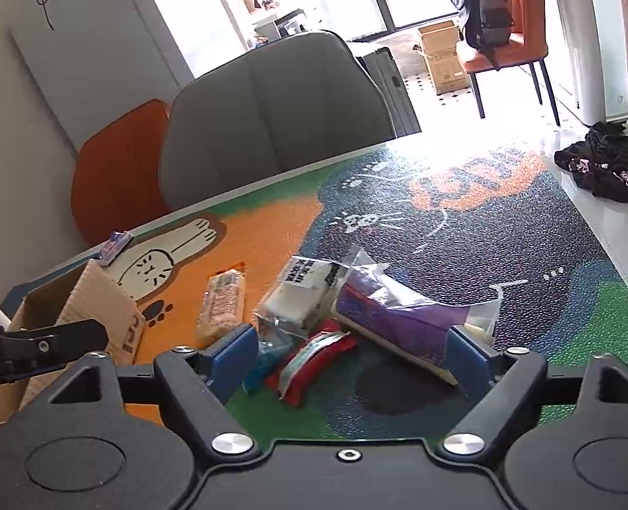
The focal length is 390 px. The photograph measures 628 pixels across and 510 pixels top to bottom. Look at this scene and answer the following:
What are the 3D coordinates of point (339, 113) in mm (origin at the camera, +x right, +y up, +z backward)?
(40, 237, -635)

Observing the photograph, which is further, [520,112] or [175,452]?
[520,112]

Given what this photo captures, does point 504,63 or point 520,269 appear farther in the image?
point 504,63

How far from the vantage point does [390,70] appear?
1.123m

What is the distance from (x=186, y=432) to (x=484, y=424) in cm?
5.4

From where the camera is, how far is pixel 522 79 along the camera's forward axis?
79.25 inches

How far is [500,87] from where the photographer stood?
6.669ft

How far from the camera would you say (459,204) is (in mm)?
352

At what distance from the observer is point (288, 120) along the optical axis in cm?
69.8

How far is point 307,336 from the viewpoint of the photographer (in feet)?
0.975

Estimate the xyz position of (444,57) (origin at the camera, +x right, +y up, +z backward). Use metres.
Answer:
(0.807, 1.243, -2.167)

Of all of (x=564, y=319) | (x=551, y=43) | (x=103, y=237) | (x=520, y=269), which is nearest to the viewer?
(x=564, y=319)

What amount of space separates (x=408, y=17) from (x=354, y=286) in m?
3.059

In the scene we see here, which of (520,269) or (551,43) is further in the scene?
(551,43)

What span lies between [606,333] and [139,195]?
3.490ft

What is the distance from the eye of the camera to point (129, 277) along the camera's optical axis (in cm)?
52.9

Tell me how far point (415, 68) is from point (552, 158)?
1.613 metres

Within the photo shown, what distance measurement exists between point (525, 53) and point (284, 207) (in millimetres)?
1526

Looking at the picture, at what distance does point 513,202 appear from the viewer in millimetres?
322

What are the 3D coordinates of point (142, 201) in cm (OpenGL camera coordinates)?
(-47.3, 14.1, -100.9)

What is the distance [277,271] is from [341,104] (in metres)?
0.365

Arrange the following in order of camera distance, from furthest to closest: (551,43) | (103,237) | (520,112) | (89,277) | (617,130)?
(520,112) → (551,43) → (617,130) → (103,237) → (89,277)

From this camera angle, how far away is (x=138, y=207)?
101.9cm
